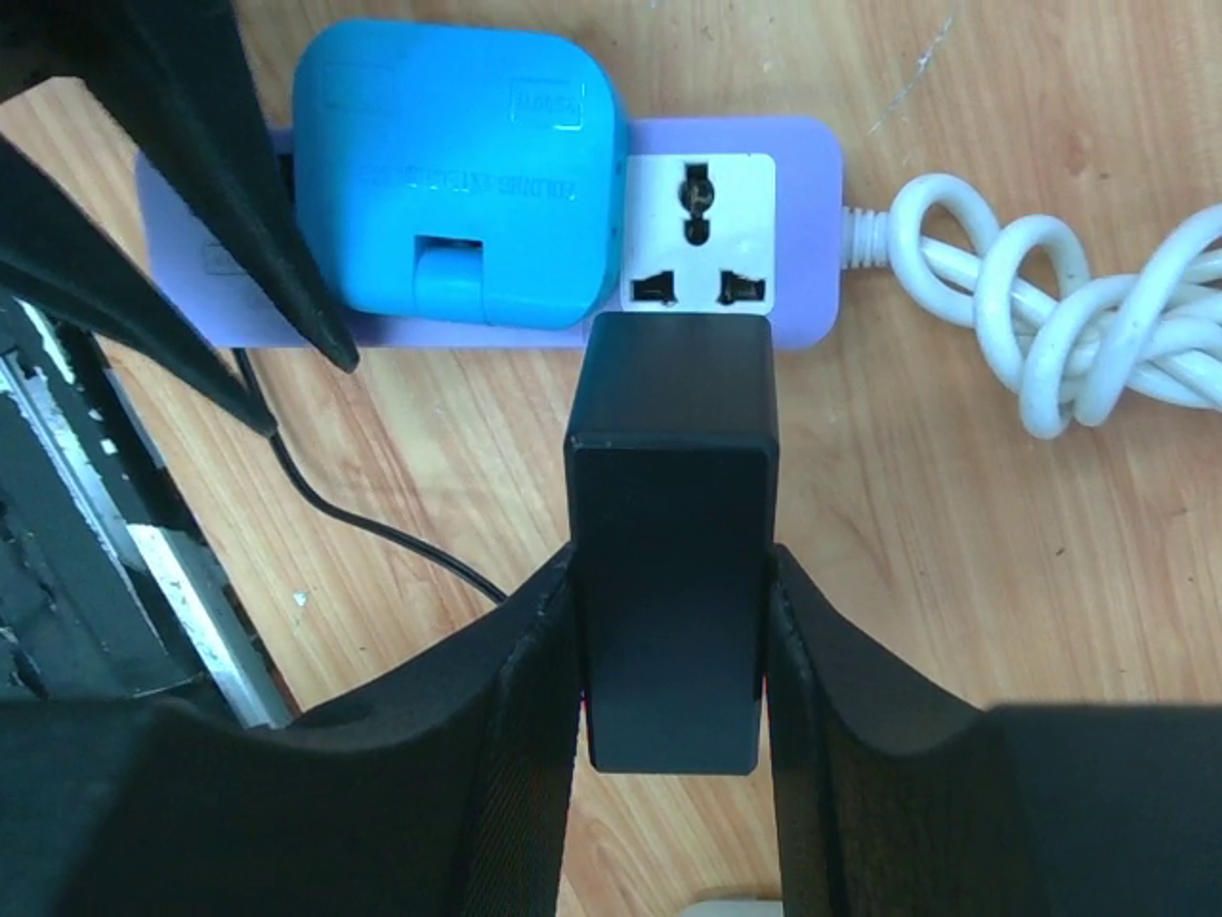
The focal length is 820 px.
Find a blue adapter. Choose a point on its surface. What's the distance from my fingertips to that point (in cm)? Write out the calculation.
Where the fingertips would meet: at (677, 561), depth ≈ 14.9 cm
Blue adapter: at (463, 123), depth ≈ 15.9 cm
Ahead = object depth - fingertip depth = 15.9 - 14.9 = 1.0 cm
Right of the fingertips ≈ -4.2 cm
Down from the fingertips ≈ -8.3 cm
Straight-line distance = √(ahead² + right² + down²) = √(1.0² + (-4.2)² + (-8.3)²) = 9.4 cm
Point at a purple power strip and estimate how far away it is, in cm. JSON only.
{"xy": [203, 281], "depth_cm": 18.9}
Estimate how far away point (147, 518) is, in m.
0.245
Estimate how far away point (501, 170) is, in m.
0.161
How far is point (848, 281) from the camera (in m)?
0.207
